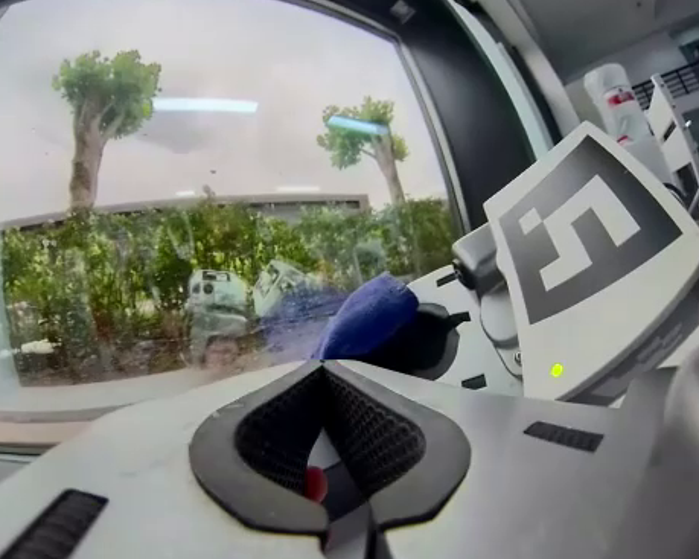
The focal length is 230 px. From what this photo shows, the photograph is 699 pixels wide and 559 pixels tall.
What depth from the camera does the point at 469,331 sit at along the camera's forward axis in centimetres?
11.6

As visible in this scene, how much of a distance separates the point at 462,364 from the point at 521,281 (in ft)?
0.181

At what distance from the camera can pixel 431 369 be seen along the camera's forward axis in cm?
12.5

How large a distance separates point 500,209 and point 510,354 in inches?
2.45

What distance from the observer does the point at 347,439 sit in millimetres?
95

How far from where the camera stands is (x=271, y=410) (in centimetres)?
7.6

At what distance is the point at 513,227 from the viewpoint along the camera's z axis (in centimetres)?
8.2

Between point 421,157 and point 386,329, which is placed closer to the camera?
point 386,329

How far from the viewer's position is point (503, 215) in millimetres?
88

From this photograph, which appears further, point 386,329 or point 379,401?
point 386,329

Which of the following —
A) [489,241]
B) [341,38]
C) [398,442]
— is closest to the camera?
[398,442]

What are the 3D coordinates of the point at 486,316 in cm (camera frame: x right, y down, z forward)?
(6.3, 1.8, 10.0)

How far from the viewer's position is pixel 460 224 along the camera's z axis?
0.373 metres

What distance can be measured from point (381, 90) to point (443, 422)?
17.40 inches

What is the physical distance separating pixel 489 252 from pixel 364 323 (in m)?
0.071

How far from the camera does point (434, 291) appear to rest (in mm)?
145

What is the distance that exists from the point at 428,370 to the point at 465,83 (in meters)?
0.434

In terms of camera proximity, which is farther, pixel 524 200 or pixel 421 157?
pixel 421 157

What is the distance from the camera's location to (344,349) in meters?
0.122

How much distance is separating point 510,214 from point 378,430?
9.9cm

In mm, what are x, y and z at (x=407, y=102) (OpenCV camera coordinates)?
(116, -313, 338)

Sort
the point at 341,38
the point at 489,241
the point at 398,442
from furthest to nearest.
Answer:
the point at 341,38 → the point at 489,241 → the point at 398,442

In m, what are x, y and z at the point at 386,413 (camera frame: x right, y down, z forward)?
(0.013, 0.046, 0.076)
